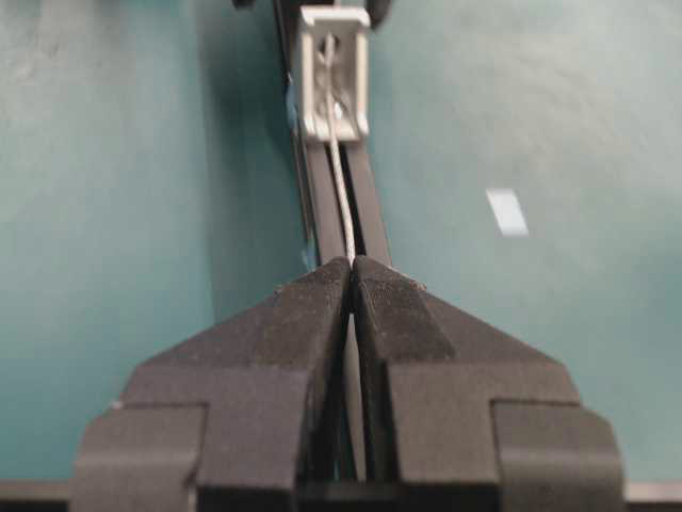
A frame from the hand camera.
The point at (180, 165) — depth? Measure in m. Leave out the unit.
0.236
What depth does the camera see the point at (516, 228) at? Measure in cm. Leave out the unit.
24.4
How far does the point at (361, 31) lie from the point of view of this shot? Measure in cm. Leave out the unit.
19.6
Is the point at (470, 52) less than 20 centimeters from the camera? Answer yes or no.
No.
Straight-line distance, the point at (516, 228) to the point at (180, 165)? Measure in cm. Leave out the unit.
12.1
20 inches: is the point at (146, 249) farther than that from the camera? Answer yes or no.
No.
